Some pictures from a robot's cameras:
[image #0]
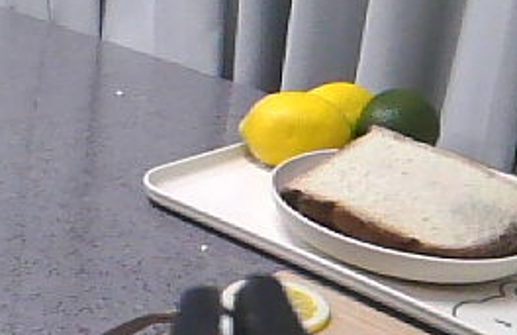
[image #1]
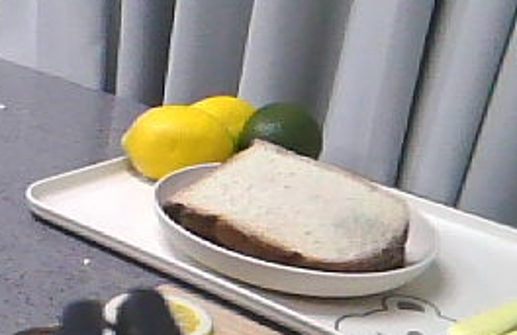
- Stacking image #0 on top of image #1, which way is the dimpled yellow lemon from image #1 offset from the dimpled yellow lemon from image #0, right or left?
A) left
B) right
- A)
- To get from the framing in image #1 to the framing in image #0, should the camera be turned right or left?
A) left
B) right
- A)
